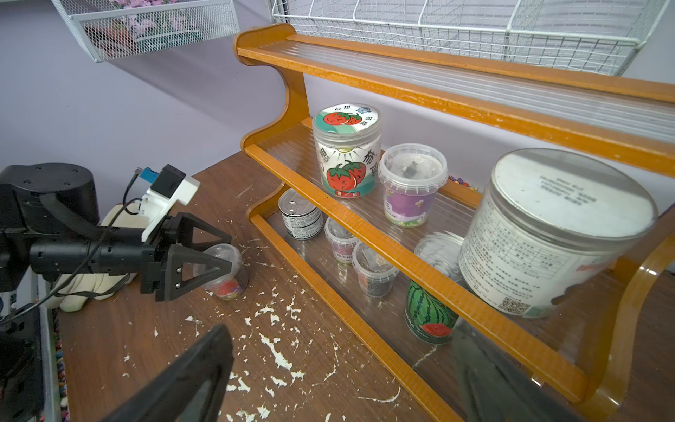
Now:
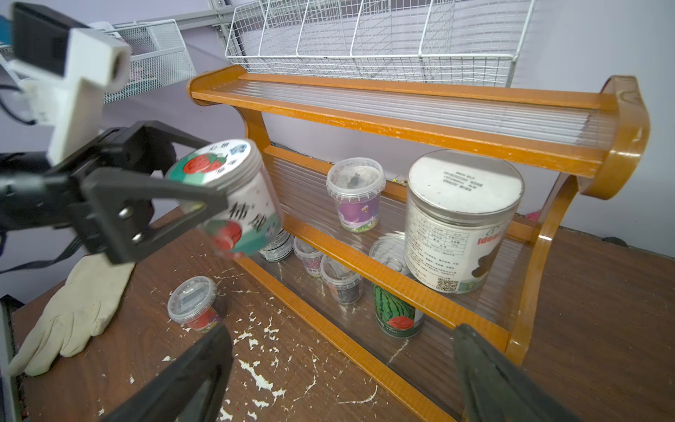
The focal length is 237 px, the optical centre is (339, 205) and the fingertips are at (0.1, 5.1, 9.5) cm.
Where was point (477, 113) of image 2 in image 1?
[592, 106]
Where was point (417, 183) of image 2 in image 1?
[507, 186]
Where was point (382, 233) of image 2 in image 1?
[430, 231]
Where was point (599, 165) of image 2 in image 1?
out of view
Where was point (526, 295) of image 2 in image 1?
[619, 337]
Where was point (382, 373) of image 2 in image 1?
[409, 378]
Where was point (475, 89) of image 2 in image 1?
[589, 77]
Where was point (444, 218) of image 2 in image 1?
[543, 235]
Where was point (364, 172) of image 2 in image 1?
[422, 162]
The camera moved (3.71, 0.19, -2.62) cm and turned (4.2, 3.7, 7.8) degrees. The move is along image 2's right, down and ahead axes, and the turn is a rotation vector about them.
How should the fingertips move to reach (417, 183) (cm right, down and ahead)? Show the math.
Match in image 1: (507, 186)
Lens distortion: small
Corrected for the turn = (507, 186) rotated by (-4.2, -3.7, -7.8) degrees = (481, 183)
Parallax in x = 481 - 417 = 64 px
Pixels from centre = 481 - 339 = 142 px
Depth = (focal length * move right - pixels from centre * move ahead) / parallax = (237 * 3.71 - 142 * (-2.62)) / 64 = (879.27 - (-372.04)) / 64 = 1251.31 / 64 = 19.6 cm
Right of the camera: about 6.4 cm
Down from the camera: about -1.6 cm
From the fingertips = (right, down, depth) - fingertips = (6.4, -1.6, 19.6) - (0.1, 5.1, 9.5) = (6.3, -6.7, 10.1) cm
Between the fingers? no
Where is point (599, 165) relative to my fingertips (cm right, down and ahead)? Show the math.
Match in image 1: out of view, so can't triangulate
Depth by eye: about 12.0 cm
Right of the camera: about 13.3 cm
Down from the camera: about -1.8 cm
From the fingertips = (right, down, depth) - fingertips = (13.3, -1.8, 12.0) - (0.1, 5.1, 9.5) = (13.2, -6.9, 2.5) cm
Between the fingers? no
